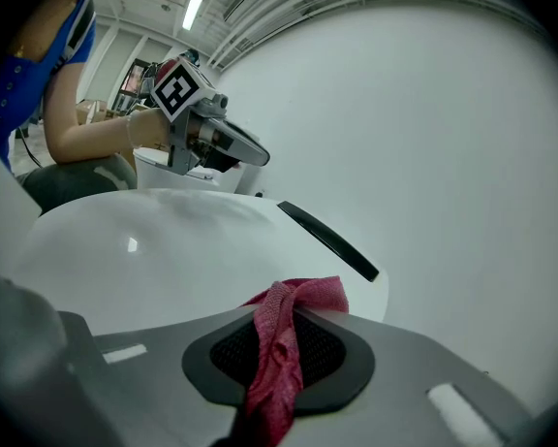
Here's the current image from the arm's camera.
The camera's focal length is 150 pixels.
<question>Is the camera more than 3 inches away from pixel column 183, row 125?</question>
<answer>yes</answer>
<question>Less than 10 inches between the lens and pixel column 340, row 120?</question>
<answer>no</answer>
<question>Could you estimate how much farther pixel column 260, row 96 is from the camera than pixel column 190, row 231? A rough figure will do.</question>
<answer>Pixel column 260, row 96 is farther from the camera than pixel column 190, row 231 by 36 inches.</answer>
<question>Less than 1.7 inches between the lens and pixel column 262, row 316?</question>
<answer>no</answer>
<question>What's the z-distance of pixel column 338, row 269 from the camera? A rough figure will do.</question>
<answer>Along the camera's viewing axis, pixel column 338, row 269 is 9 inches out.</answer>
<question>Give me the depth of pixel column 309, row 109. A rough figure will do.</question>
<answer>In camera coordinates, pixel column 309, row 109 has a depth of 27 inches.</answer>
